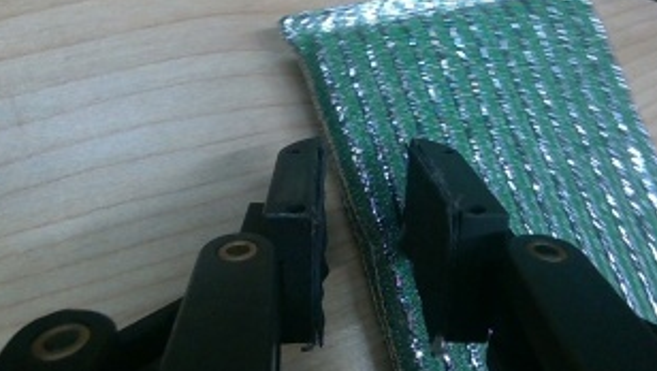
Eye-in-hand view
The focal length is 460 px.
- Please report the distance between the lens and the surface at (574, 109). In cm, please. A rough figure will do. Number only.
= 13
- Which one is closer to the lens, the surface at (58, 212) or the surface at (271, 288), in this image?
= surface at (271, 288)
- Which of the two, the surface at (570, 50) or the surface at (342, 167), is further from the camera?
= surface at (570, 50)
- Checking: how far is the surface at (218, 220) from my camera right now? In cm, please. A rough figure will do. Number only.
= 12
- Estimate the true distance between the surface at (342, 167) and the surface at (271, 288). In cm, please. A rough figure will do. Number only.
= 5
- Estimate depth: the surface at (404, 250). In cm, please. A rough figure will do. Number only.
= 10
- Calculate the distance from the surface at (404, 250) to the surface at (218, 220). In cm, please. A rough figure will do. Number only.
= 5
